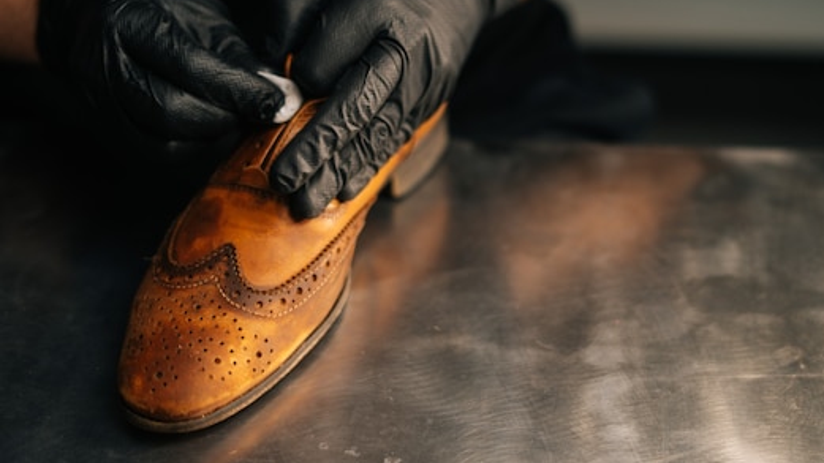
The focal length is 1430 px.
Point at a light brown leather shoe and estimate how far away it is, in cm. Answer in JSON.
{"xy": [247, 286], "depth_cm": 69.1}
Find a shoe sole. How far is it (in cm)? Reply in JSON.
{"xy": [396, 191], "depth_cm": 81.0}
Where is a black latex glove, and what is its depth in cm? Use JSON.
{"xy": [383, 41], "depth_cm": 73.1}
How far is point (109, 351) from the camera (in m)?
0.692
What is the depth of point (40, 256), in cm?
75.1
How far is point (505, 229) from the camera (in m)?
0.791
